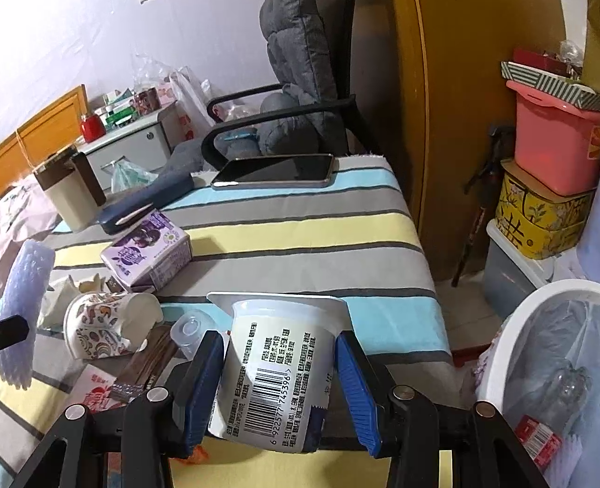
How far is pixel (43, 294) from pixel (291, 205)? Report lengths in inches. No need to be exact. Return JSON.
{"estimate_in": 10}
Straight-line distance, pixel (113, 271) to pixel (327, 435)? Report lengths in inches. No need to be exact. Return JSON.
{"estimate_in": 8}
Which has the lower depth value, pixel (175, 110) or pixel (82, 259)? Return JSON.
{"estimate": "pixel (82, 259)"}
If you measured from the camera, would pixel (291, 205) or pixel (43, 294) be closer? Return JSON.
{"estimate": "pixel (43, 294)"}
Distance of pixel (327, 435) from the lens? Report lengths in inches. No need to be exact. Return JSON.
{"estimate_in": 5}
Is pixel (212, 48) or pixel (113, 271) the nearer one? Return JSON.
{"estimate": "pixel (113, 271)"}
